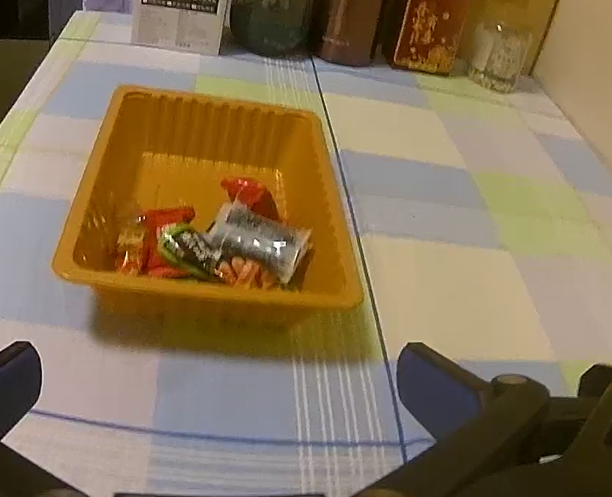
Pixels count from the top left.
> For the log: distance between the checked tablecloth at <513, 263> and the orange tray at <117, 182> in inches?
15.9
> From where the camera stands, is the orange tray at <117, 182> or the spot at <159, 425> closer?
spot at <159, 425>
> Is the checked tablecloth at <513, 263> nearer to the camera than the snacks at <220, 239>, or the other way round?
snacks
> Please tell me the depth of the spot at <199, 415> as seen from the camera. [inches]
14.0
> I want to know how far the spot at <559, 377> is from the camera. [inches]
17.6
